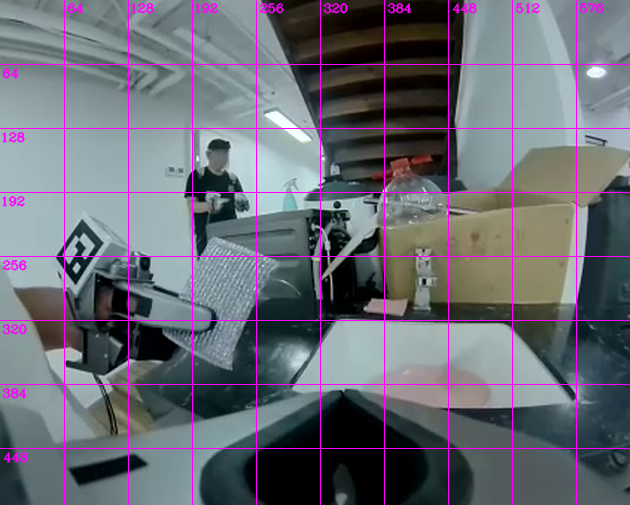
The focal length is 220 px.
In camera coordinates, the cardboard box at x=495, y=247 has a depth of 47.1 cm.
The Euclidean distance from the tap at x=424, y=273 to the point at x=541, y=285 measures 36.2 cm.
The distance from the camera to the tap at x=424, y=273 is 52.1 cm.
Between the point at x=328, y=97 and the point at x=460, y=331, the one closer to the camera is the point at x=460, y=331.
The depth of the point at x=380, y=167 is 236.0 cm.
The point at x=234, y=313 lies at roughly 22.4 cm from the camera.
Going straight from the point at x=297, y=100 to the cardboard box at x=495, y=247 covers 319.6 cm.
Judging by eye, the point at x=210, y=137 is 252.4 cm from the camera.
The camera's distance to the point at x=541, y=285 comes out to 43.4 cm.
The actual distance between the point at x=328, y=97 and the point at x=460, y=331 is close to 214.5 cm.
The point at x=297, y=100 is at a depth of 282.5 cm.
